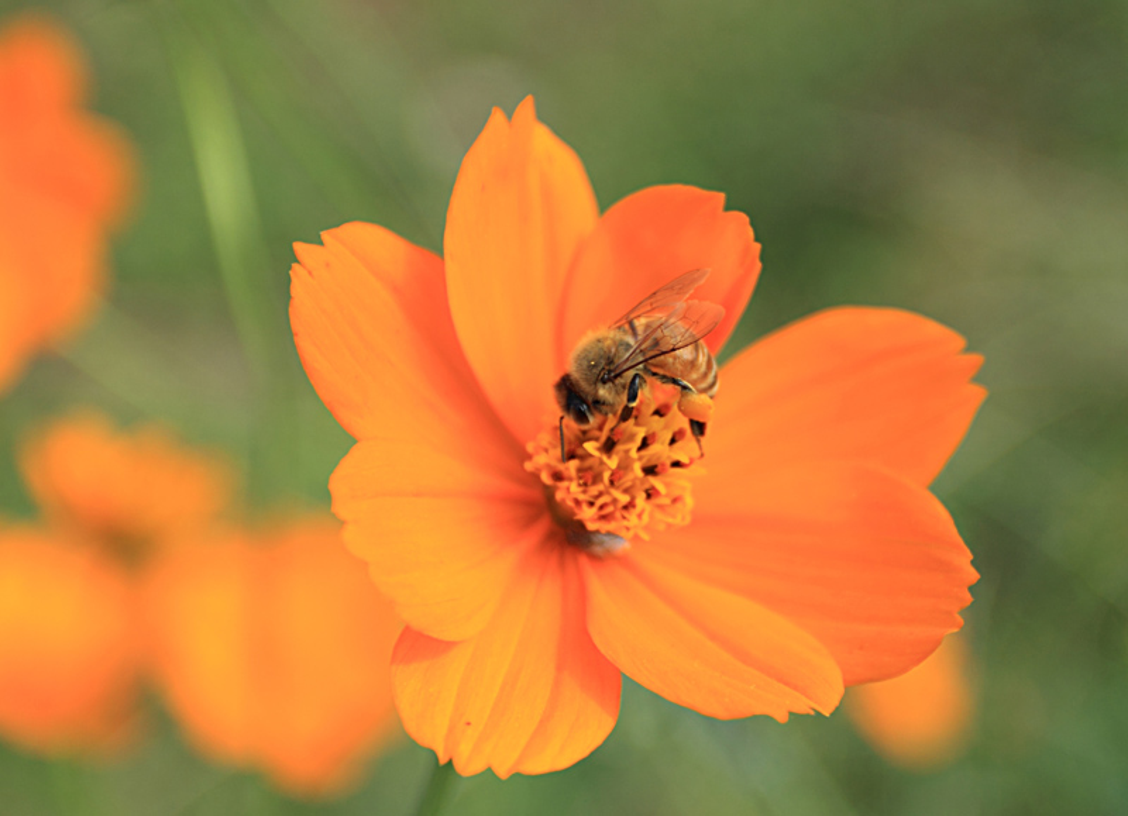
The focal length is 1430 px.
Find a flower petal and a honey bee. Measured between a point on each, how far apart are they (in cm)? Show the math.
Flower petal: pixel (515, 258), depth ≈ 9.6 cm
Honey bee: pixel (646, 357), depth ≈ 9.8 cm
Gap in the image plane ≈ 1.1 cm
Depth gap = 9.8 - 9.6 = 0.2 cm
Distance = √(gap in the image plane² + depth gap²) = √(1.1² + 0.2²) = 1.1 cm
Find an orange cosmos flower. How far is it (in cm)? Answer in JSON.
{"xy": [691, 533], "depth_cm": 10.2}
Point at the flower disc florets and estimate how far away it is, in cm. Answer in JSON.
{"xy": [618, 475], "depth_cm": 9.8}
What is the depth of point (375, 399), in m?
0.09
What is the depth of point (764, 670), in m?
0.09
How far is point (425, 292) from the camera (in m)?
0.09
